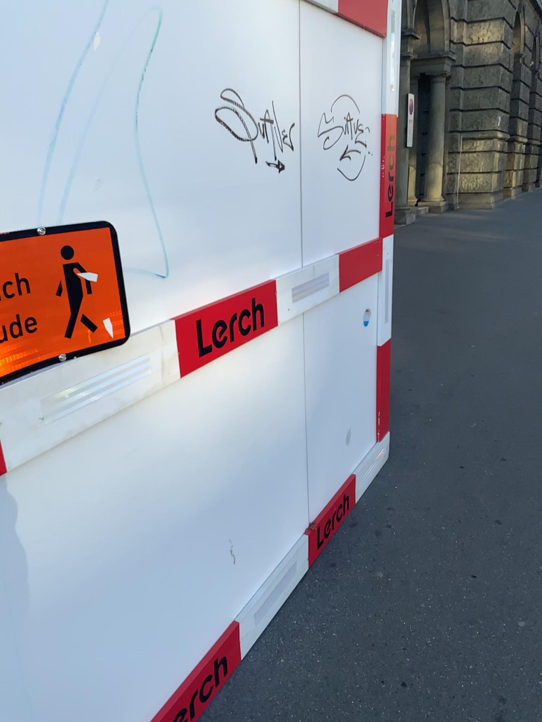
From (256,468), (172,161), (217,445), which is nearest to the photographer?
(172,161)

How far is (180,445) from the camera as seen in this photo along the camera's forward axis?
60.2 inches

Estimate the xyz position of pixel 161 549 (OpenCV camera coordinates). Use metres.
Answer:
(-0.27, 0.49, 1.50)

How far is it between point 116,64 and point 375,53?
1537mm

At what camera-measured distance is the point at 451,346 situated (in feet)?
15.2

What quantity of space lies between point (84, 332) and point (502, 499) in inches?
84.1

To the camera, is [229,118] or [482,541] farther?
[482,541]

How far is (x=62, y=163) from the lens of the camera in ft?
3.59

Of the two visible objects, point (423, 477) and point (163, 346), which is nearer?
point (163, 346)

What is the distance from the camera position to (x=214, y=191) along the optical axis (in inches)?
60.3

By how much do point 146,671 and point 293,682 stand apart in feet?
1.66

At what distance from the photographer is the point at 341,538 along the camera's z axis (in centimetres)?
242

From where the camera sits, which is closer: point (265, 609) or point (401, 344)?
point (265, 609)

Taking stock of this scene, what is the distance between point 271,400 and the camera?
1940 mm

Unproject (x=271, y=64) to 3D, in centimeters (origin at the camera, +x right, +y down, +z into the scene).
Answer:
(0, -81, 170)

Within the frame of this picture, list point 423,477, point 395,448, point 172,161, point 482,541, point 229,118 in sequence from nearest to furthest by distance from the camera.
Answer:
point 172,161 → point 229,118 → point 482,541 → point 423,477 → point 395,448

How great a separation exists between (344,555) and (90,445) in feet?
4.58

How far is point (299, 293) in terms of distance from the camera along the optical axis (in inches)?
79.5

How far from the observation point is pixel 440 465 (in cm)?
295

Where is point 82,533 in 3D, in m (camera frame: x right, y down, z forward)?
(-0.39, 0.37, 1.25)

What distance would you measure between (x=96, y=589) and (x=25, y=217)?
791 mm

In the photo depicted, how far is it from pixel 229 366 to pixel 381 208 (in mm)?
1262

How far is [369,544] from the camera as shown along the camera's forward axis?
2.38 metres
